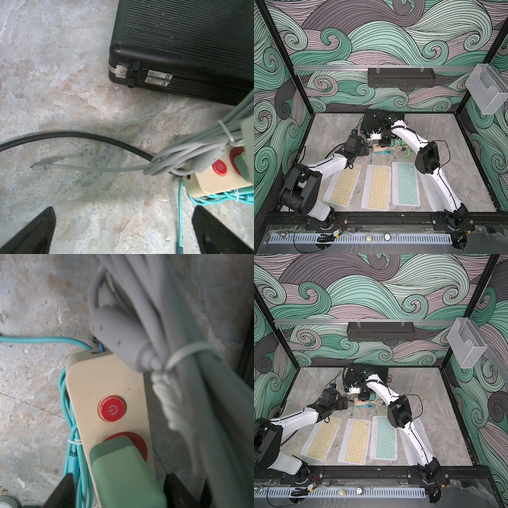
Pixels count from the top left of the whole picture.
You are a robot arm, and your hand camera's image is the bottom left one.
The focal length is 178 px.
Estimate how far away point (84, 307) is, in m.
0.13
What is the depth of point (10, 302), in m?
0.12
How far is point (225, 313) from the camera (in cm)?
14.1
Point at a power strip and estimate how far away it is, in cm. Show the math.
Pixel: (104, 380)
Edges: (76, 419), (147, 409)
Apparent span = sqrt((147 - 76)^2 + (419 - 409)^2) = 72 px
Physical span ≈ 4.5 cm
Distance = focal length * physical span / apparent span = 178 * 4.5 / 72 = 11.1 cm
